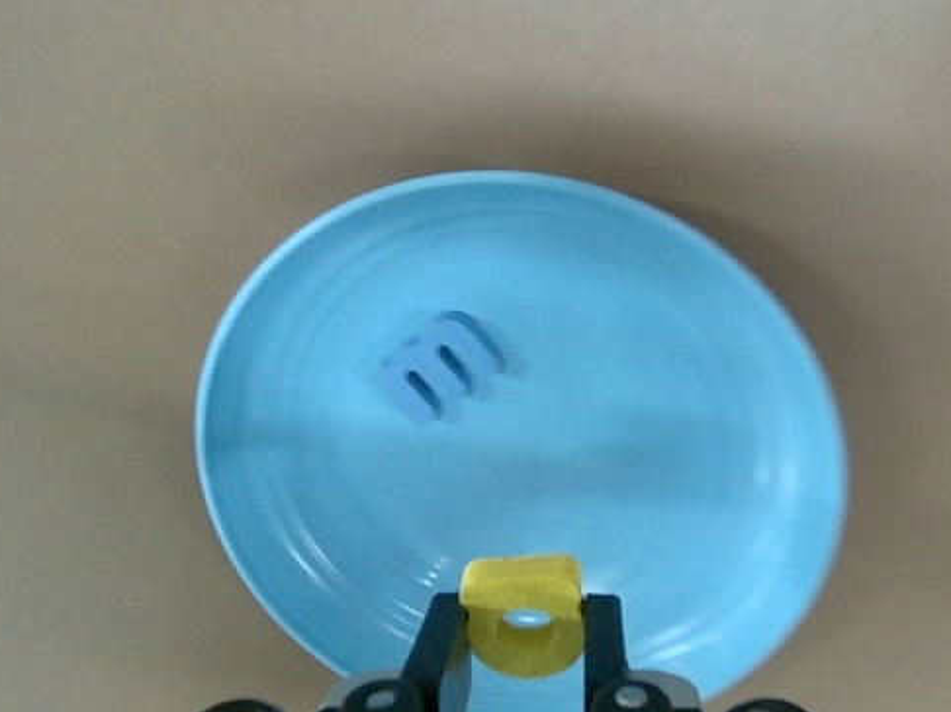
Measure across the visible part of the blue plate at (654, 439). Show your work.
True span ≈ 18.9 cm
Edge pixels: (198, 407), (842, 448)
Span in pixels = √((842 − 198)² + (448 − 407)²) = 645 px
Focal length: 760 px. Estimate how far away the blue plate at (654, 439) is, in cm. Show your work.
Distance = focal length × true span ÷ span in pixels = 760 × 18.9 ÷ 645 = 22.3 cm
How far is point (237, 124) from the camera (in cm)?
22.1
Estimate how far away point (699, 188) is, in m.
0.217
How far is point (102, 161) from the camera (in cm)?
22.9
